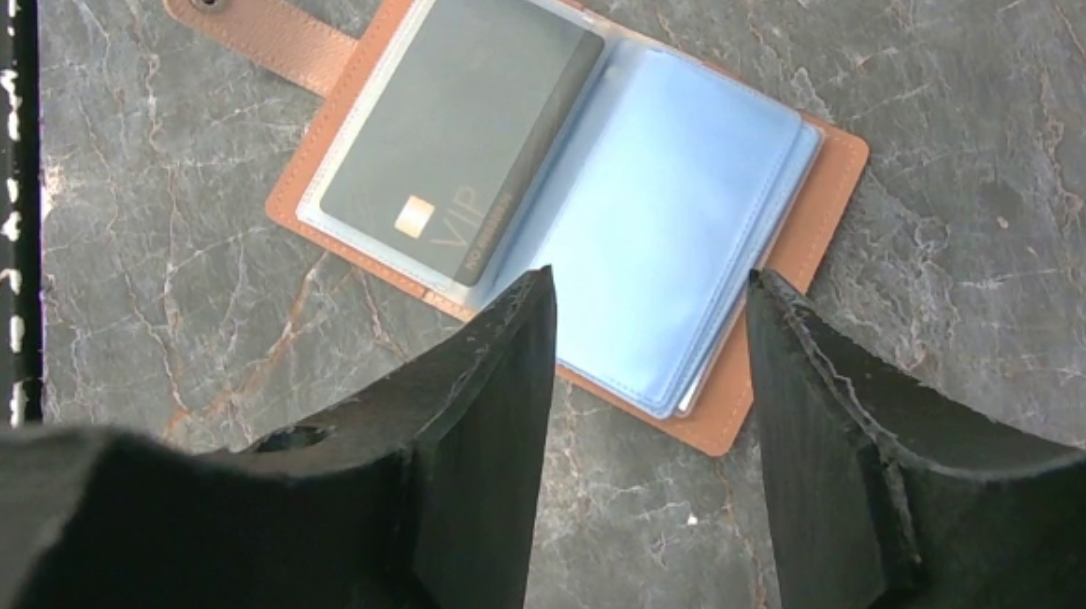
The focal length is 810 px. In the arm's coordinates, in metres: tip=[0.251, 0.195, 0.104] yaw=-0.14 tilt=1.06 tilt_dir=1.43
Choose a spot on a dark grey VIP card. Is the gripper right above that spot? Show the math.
Dark grey VIP card: at (427, 184)
Going straight down, the gripper lands at: (653, 303)
Offset right in the picture ≈ -0.068 m
Offset up in the picture ≈ 0.036 m
Picture right, in the arm's axes = (cos(yaw), sin(yaw)) = (cos(-0.14), sin(-0.14)) = (0.990, -0.140)
Picture up, in the arm's axes = (-sin(yaw), cos(yaw)) = (0.140, 0.990)
Move = offset right × picture right + offset up × picture up = -0.068 × (0.990, -0.140) + 0.036 × (0.140, 0.990) = (-0.062, 0.045) m
Goal = tip + move = (0.251, 0.195) + (-0.062, 0.045) = (0.189, 0.240) m
Length of the move = √((-0.062)² + 0.045²) = 0.077 m
Lined up (within 0.02 m)? 0.077 ≥ 0.02, so no
